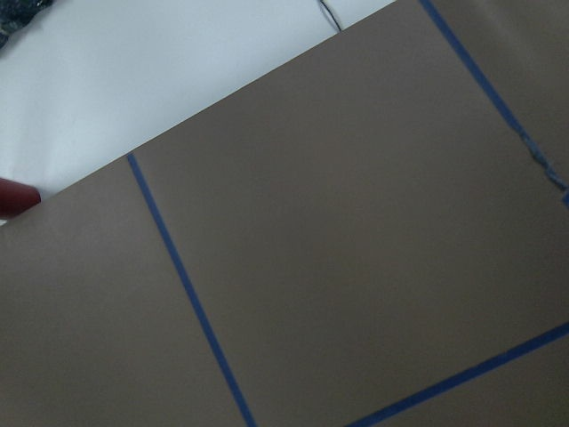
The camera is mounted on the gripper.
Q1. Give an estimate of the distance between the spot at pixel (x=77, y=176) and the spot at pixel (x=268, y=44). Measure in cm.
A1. 35

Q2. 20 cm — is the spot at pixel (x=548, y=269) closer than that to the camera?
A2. no

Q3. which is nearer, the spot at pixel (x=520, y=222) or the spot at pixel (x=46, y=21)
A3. spot at pixel (x=520, y=222)

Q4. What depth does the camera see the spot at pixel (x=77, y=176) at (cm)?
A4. 64

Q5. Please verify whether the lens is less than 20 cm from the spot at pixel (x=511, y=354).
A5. no

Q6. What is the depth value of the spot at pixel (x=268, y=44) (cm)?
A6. 62

